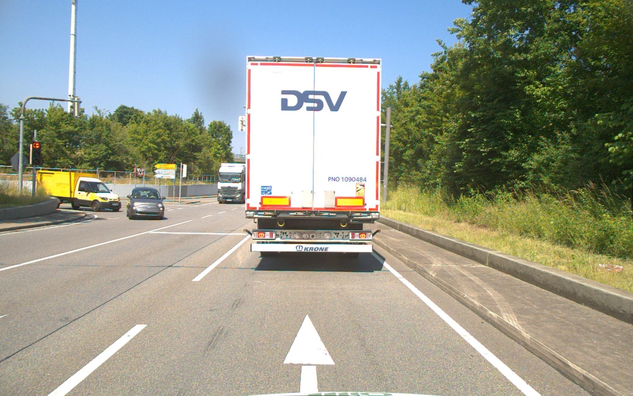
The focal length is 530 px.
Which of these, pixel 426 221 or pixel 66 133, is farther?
pixel 66 133

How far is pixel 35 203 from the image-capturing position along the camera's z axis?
24826 mm

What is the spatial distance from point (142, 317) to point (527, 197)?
13.8 m

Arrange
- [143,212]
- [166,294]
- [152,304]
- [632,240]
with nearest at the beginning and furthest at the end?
[152,304], [166,294], [632,240], [143,212]

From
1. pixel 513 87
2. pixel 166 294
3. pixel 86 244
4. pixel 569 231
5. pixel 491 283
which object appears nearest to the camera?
pixel 166 294

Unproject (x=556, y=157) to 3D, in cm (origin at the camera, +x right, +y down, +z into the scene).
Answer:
(662, -101, 1502)

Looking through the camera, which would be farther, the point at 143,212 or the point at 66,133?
the point at 66,133

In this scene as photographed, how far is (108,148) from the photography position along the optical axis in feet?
197

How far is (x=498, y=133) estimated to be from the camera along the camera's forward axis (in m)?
18.6

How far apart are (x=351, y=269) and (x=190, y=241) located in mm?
7158

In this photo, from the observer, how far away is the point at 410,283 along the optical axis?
9248 mm

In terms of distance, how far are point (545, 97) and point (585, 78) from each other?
1350mm

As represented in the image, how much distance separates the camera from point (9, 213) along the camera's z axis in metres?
20.4

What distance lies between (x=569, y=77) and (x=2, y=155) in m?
59.3

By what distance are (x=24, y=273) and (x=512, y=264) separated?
8.75m

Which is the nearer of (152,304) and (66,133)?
(152,304)

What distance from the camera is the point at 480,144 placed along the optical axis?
18.8m

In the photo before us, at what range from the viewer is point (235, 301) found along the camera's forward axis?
24.8 feet

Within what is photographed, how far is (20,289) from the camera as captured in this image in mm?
7937

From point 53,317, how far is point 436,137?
23.5 metres

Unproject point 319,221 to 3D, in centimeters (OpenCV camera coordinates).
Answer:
(-5, 57, 1200)

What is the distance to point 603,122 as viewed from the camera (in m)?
13.0

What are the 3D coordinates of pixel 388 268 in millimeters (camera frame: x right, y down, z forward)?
(1362, 1427, 10851)
